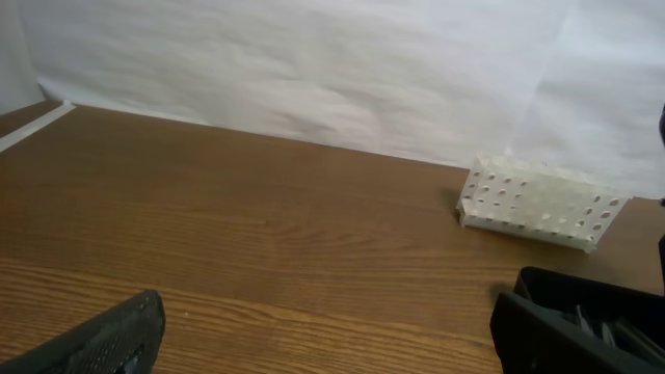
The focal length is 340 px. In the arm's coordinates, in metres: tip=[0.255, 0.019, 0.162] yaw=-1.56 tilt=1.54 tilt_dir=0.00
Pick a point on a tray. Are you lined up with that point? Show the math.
Tray: at (597, 305)
Spot straight below the gripper: below the picture
Gap right in the picture ≈ 0.292 m
Gap up in the picture ≈ 0.190 m
Picture right, in the arm's axes = (cos(yaw), sin(yaw)) = (cos(-1.56), sin(-1.56)) = (0.011, -1.000)
Picture up, in the arm's axes = (-sin(yaw), cos(yaw)) = (1.000, 0.011)
Move = gap right × picture right + gap up × picture up = 0.292 × (0.011, -1.000) + 0.190 × (1.000, 0.011) = (0.193, -0.290) m
Goal = tip + move = (0.255, 0.019) + (0.193, -0.290) = (0.448, -0.271) m
Distance to move = √(0.193² + (-0.290)²) = 0.348 m
Lined up (within 0.02 m)? 0.348 ≥ 0.02, so no
